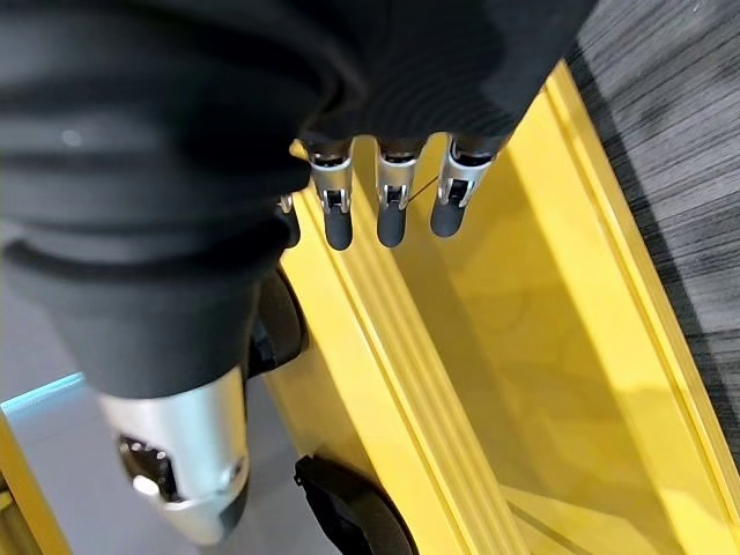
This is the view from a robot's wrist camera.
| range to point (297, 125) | 61 millimetres |
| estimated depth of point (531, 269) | 519 millimetres |
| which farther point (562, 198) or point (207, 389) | point (562, 198) |
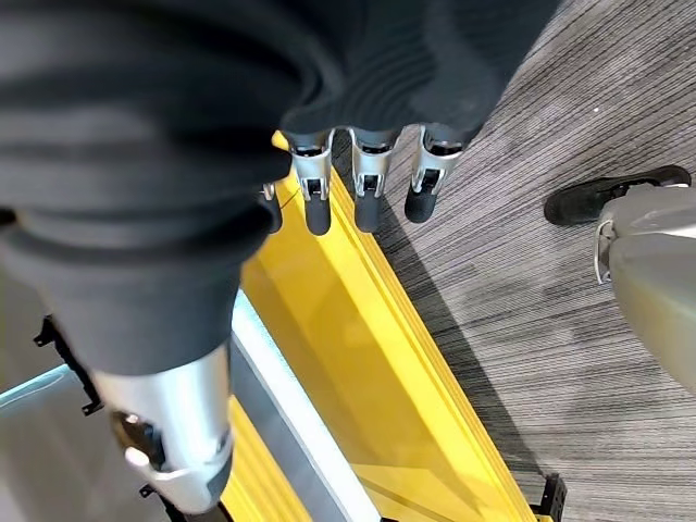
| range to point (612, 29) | 446 millimetres |
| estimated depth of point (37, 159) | 45 millimetres |
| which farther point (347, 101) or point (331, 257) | point (331, 257) |
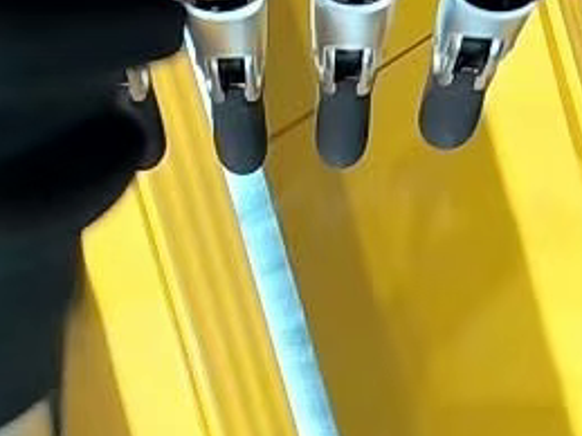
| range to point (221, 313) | 329 millimetres |
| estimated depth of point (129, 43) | 63 millimetres |
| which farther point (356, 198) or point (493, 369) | point (356, 198) |
